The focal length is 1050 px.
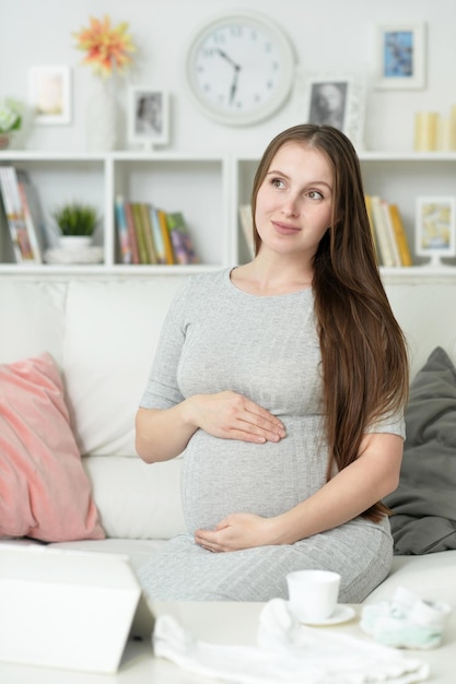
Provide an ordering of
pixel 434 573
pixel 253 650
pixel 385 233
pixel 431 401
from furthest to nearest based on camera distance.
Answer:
pixel 385 233 > pixel 431 401 > pixel 434 573 > pixel 253 650

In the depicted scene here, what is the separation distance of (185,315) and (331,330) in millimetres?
288

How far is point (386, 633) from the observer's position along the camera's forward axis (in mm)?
1102

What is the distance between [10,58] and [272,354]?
8.22ft

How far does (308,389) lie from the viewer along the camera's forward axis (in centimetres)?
175

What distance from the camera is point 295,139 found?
1837 mm

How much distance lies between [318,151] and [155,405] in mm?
536

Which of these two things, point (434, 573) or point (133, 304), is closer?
point (434, 573)

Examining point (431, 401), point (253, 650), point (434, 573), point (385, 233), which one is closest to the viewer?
point (253, 650)

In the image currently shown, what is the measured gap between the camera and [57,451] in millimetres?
2270

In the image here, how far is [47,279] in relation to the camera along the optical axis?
3.65 metres

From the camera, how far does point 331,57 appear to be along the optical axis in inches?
147

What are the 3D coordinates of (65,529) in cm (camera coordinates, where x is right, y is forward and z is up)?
(-35, 223, -40)

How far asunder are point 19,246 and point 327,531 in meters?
2.29

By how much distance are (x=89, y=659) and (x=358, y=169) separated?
1.09 meters

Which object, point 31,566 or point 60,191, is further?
point 60,191

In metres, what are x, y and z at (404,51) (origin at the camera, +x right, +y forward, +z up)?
(0.62, 3.71, 1.02)

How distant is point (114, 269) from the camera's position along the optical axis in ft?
12.0

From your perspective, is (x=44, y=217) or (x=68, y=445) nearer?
(x=68, y=445)

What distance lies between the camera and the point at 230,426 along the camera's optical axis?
5.65 ft

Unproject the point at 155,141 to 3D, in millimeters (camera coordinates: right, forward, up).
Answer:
(-259, 3775, 720)

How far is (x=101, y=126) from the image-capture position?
3.70 m

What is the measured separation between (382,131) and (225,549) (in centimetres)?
240
